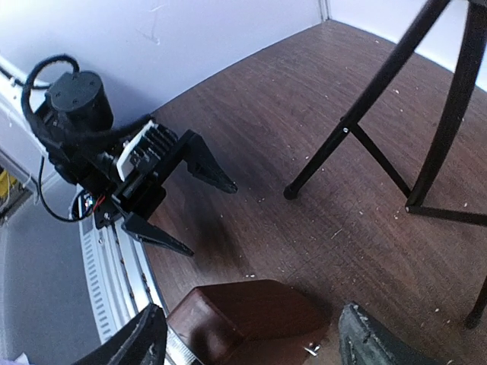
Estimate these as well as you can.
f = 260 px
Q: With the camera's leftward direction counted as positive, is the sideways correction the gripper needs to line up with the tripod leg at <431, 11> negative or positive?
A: Negative.
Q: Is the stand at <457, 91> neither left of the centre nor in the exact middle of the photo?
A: Yes.
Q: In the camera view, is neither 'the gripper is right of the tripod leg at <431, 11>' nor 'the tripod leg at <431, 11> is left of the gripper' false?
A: No.
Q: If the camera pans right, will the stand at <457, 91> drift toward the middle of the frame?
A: Yes.
